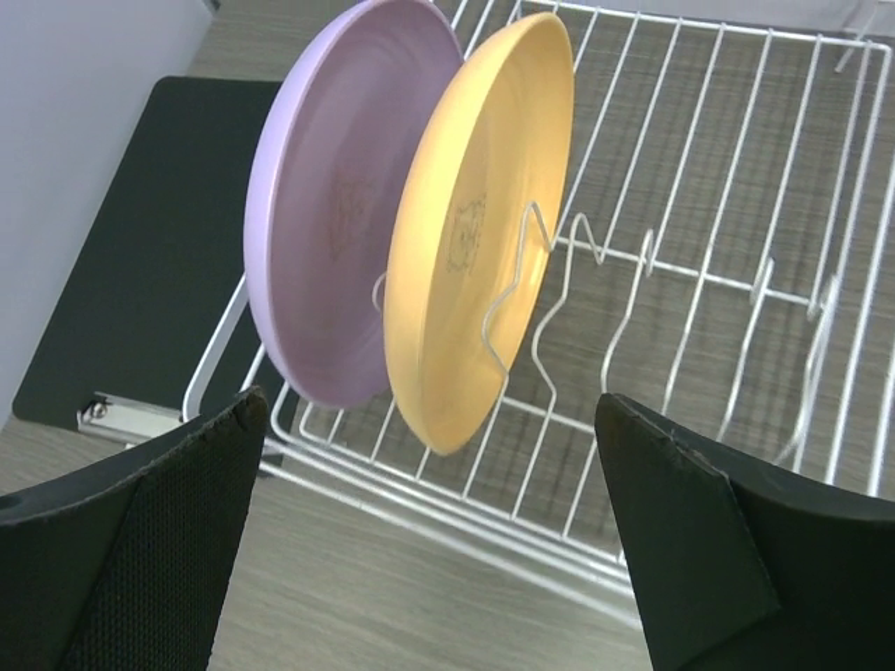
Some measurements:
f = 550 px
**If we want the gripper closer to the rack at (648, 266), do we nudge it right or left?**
right

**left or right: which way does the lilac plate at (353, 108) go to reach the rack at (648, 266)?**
right

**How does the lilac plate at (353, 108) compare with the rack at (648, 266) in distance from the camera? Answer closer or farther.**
closer

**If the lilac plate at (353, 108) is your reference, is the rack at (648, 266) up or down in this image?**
down

